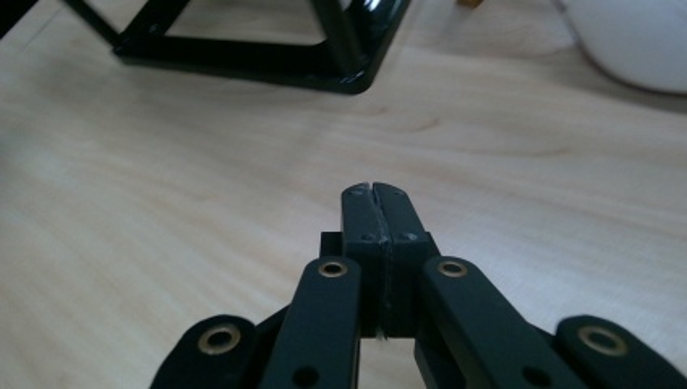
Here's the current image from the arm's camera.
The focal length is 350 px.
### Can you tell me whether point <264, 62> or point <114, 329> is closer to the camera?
point <114, 329>

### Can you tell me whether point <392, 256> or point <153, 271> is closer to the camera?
point <392, 256>

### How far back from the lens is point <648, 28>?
roughly 18.2 centimeters

